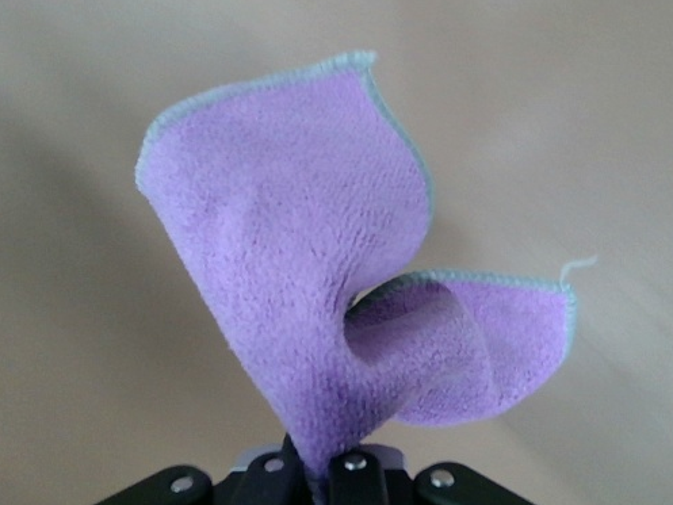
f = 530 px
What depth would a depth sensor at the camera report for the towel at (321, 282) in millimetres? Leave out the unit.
149
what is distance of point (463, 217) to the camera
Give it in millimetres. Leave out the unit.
424
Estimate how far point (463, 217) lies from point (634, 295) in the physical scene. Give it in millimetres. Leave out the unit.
146
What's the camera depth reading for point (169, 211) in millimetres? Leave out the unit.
156
